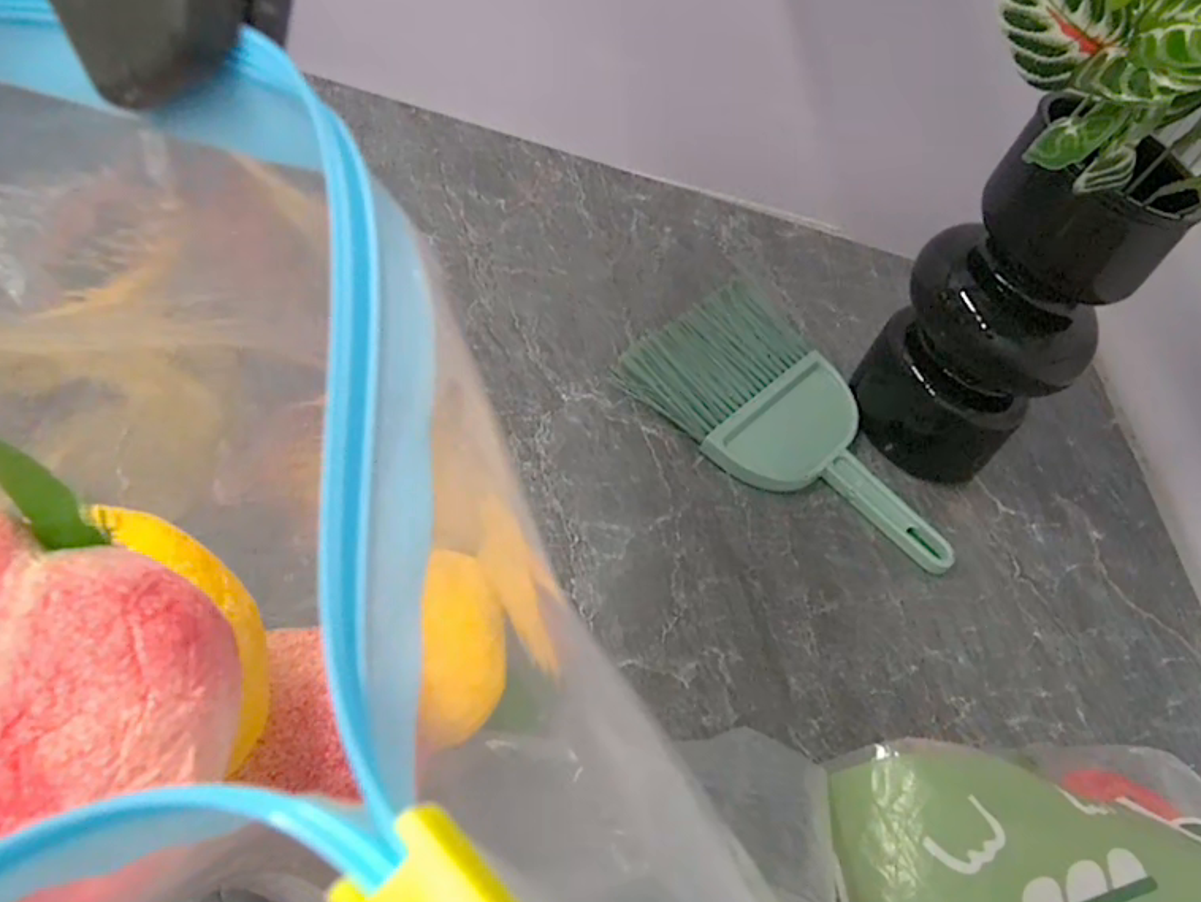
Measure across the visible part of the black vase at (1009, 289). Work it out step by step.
Actual size: about 9.8 cm
Endpoints: (942, 233), (1091, 358)
Size in pixels = sqrt((1091 - 942)^2 + (358 - 233)^2) = 194 px
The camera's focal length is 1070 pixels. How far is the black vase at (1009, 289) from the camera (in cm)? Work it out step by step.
Depth = focal length * actual size / size in pixels = 1070 * 9.8 / 194 = 54.1 cm
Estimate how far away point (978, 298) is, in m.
0.54
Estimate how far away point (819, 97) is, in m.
0.69
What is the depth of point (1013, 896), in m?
0.35
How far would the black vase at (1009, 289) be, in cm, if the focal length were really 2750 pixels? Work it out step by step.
Depth = focal length * actual size / size in pixels = 2750 * 9.8 / 194 = 138.9 cm
